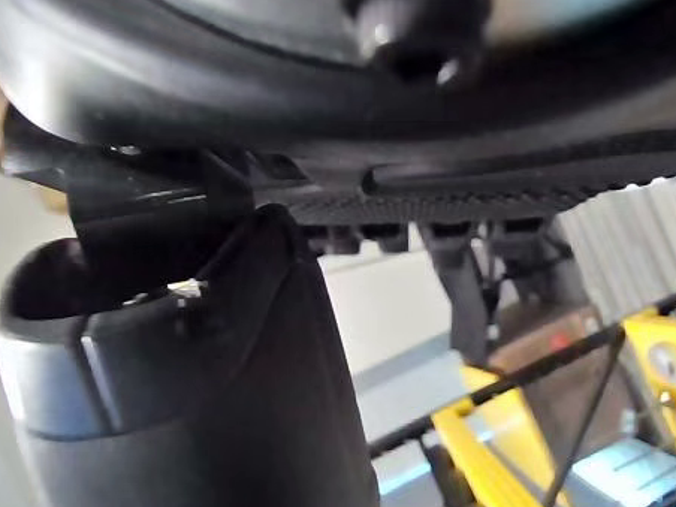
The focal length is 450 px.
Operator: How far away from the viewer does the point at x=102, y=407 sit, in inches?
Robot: Somewhere near 2.0 in.
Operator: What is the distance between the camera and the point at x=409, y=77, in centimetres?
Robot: About 5.3 cm.
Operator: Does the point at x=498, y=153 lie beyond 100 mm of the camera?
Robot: No
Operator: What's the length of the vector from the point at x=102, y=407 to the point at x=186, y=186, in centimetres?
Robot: 3.0 cm
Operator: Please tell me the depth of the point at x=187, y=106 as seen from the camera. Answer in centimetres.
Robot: Roughly 5.6 cm from the viewpoint.
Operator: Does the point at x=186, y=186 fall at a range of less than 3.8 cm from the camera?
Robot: No
